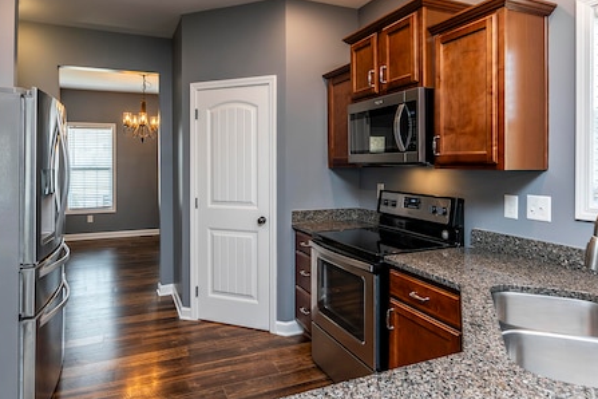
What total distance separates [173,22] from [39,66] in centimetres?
137

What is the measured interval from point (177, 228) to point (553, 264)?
3293 mm

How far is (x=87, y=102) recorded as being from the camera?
25.0 ft

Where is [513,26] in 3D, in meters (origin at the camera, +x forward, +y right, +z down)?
(1.88, 1.00, -0.81)

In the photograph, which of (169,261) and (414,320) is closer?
(414,320)

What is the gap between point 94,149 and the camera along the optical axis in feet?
25.4

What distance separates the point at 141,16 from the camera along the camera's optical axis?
3.77 meters

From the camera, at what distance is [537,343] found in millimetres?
1423

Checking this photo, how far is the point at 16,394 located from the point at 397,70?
262cm

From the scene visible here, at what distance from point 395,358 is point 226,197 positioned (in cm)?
203

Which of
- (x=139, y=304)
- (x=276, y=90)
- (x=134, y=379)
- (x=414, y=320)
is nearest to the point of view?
(x=414, y=320)

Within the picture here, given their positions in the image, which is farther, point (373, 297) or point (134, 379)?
point (134, 379)

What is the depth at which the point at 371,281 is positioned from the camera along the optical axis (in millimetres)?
2194

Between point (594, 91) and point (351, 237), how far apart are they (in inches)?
59.1

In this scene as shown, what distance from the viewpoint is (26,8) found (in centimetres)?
358

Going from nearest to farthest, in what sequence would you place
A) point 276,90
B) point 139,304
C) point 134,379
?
point 134,379
point 276,90
point 139,304

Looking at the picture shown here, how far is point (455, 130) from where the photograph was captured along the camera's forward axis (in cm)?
212

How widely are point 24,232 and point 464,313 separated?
6.52ft

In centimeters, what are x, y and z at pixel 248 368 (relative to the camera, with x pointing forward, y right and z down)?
(289, -34, 114)

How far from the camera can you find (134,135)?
7.99m

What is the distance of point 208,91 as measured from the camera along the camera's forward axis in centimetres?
358

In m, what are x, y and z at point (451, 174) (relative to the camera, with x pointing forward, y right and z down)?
(2.64, 0.97, -0.16)

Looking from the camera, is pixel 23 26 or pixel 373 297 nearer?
pixel 373 297
